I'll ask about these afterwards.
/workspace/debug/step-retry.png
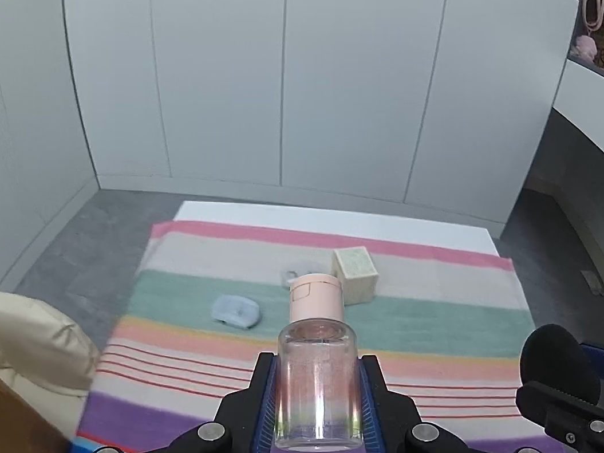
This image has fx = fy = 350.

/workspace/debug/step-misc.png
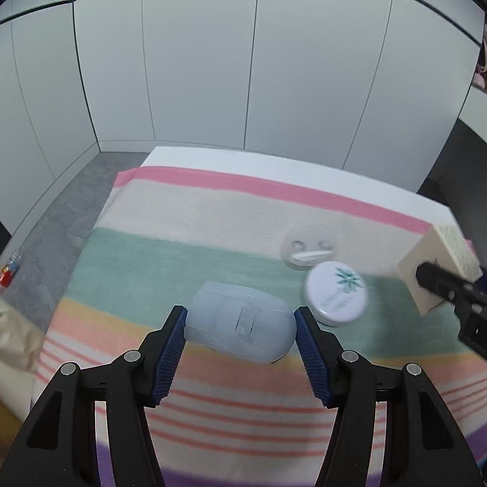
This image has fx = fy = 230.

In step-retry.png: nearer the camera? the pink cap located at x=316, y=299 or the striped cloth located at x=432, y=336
The pink cap

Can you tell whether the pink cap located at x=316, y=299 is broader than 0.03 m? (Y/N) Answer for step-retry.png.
N

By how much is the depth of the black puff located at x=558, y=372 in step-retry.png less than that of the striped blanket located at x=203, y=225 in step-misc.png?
0.088 m

